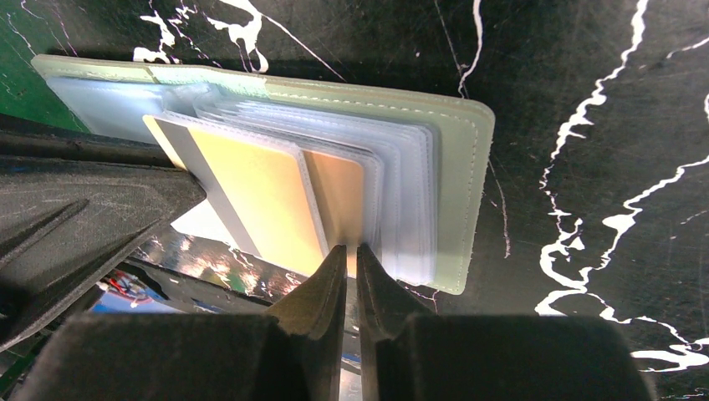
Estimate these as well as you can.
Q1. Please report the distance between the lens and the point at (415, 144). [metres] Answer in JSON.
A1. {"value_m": 0.090}

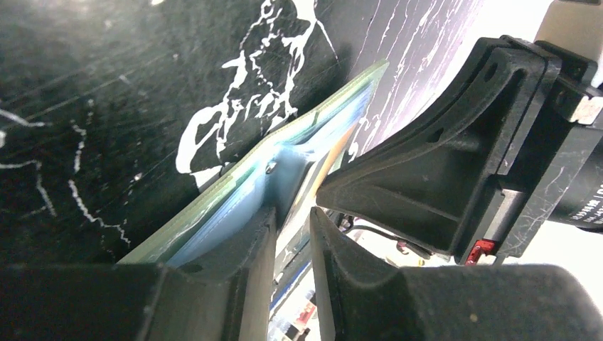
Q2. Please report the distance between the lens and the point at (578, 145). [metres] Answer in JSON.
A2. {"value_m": 0.109}

